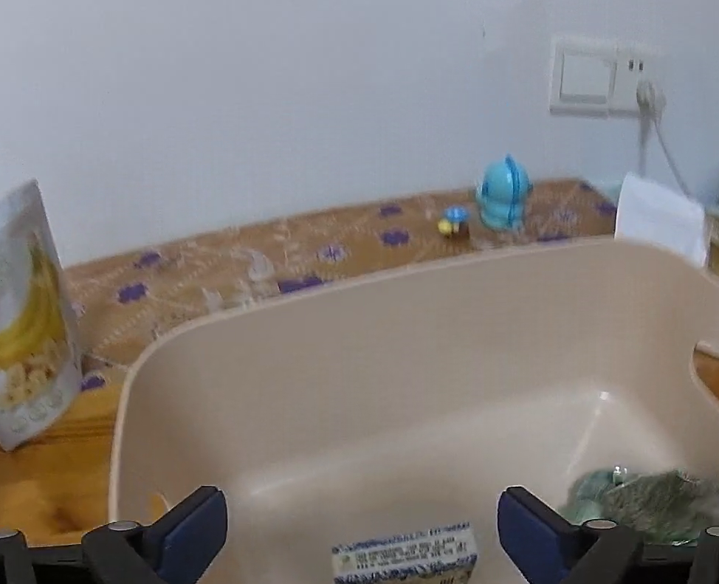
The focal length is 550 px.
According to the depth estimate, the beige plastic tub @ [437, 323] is 11 in from the camera.
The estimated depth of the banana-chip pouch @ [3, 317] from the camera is 12 in.
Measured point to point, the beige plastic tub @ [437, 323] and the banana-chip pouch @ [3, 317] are 11 in apart.
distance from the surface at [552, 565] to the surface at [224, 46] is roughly 19 in
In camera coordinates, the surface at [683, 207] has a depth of 17 in.
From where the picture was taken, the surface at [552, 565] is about 4 in away.
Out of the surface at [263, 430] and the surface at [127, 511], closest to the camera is the surface at [127, 511].
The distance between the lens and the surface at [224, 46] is 18 in.
